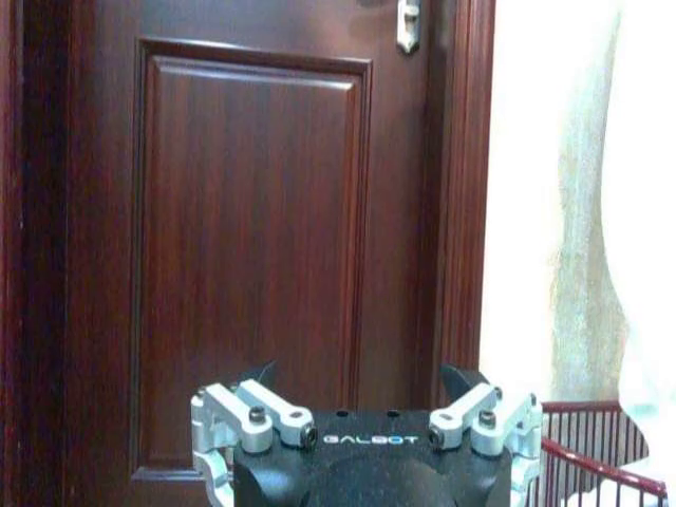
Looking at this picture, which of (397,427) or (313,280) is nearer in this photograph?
(397,427)

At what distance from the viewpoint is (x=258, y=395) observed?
0.463ft

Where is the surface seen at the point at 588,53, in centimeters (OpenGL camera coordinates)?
(44.4, 27.5, -62.2)

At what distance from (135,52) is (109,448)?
572 mm

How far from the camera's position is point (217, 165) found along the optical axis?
66.4 cm

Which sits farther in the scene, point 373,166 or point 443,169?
point 373,166

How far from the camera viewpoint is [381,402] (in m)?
0.700

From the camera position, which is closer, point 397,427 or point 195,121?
point 397,427

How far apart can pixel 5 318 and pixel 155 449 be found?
0.298m

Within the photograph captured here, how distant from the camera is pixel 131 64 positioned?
2.110 feet

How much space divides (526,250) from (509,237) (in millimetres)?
37

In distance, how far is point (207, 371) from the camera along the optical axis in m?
0.674

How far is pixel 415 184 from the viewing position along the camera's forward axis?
2.289 feet

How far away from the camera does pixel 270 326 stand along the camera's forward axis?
68.3 cm

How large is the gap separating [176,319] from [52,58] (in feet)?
1.309

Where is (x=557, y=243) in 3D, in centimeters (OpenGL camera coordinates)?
(38.7, 1.6, -62.1)

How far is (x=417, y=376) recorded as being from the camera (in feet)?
2.219
